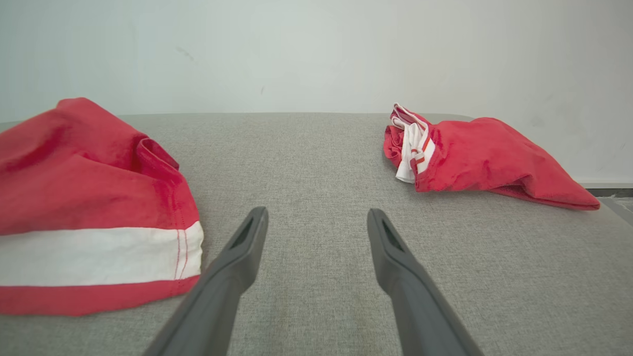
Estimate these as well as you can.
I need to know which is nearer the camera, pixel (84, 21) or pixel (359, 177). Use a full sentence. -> From the camera's viewpoint, the closer of pixel (84, 21) and pixel (359, 177) is pixel (359, 177).
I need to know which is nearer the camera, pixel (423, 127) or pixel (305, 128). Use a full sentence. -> From the camera's viewpoint, the closer of pixel (423, 127) and pixel (305, 128) is pixel (423, 127).
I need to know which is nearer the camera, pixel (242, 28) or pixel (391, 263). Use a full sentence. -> From the camera's viewpoint, the closer of pixel (242, 28) and pixel (391, 263) is pixel (391, 263).
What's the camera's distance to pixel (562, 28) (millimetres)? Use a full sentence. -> Looking through the camera, pixel (562, 28) is about 553 mm away.
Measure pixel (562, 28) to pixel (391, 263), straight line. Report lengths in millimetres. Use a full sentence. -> Pixel (562, 28) and pixel (391, 263) sit about 812 mm from each other.
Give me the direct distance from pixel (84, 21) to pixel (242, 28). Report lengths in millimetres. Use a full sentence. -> The real-world distance between pixel (84, 21) and pixel (242, 28) is approximately 344 mm.
